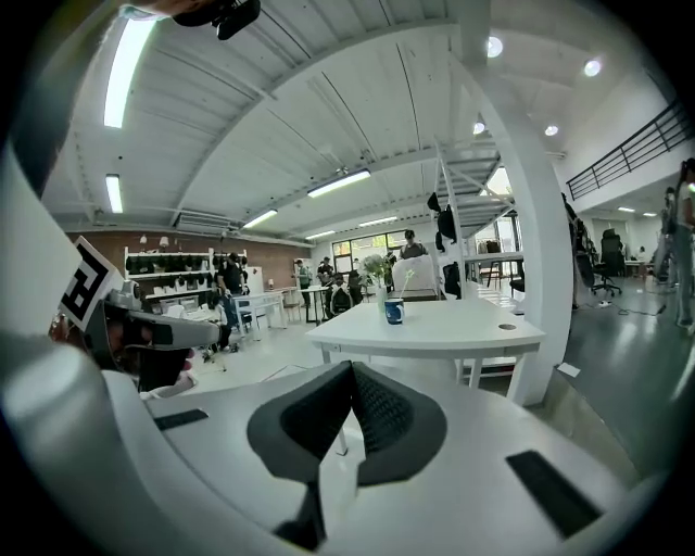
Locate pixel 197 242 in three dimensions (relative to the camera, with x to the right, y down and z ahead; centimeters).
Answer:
(-425.0, -102.6, 357.5)

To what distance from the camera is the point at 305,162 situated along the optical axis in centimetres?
260.7

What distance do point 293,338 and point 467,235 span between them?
368.6cm

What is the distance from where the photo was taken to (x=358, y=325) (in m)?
0.717

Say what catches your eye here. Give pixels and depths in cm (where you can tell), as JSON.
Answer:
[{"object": "cup", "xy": [395, 312], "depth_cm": 63.5}, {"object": "thin pale stick", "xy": [407, 278]}]

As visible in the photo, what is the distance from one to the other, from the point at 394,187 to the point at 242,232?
480.7 cm

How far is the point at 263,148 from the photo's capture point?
2.015 m

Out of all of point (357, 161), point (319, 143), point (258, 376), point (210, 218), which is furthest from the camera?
point (210, 218)

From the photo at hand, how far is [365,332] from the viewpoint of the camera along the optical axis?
2.039 ft

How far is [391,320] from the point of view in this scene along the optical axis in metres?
0.664

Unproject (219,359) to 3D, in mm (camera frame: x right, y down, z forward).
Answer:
(-2020, 1264, 2029)

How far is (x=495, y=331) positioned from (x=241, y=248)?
19.426 feet

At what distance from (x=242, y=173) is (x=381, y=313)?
11.450 ft

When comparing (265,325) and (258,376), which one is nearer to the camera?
(258,376)

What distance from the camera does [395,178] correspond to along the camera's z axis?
3509 mm

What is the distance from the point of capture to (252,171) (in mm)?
2504

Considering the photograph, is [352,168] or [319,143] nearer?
[319,143]

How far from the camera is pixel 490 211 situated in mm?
1302
